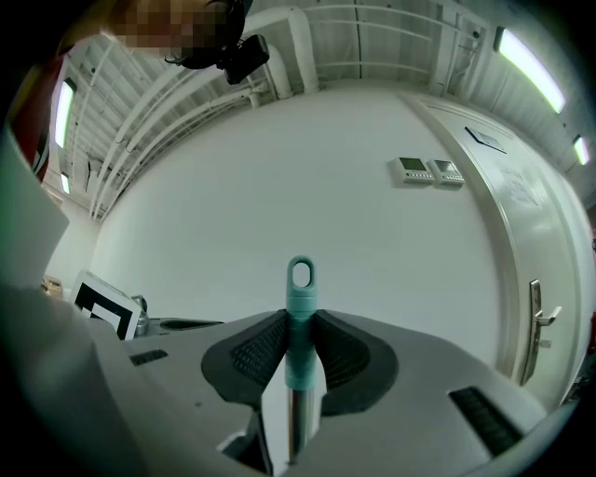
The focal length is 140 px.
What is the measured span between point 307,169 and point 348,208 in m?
0.167

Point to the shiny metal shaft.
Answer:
[292, 420]

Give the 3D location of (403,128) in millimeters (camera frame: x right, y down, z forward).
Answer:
(375, -400, 365)

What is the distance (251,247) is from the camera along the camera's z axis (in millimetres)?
308

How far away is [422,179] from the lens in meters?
0.268

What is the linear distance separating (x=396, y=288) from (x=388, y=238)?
0.316 ft

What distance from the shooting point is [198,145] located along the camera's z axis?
2.230 ft

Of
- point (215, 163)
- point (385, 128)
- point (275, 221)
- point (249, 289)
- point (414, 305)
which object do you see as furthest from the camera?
point (215, 163)

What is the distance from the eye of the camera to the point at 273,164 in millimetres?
404

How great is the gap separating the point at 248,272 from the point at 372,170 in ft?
1.268

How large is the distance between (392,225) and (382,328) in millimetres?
252

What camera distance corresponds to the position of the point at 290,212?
0.320 meters

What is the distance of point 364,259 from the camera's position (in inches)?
9.71

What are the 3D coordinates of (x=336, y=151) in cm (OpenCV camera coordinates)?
(10.6, -25.4, 36.9)

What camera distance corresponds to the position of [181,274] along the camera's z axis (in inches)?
13.29

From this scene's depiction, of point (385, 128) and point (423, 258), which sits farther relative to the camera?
point (385, 128)

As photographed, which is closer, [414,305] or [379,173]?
[414,305]

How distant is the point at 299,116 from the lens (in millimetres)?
510
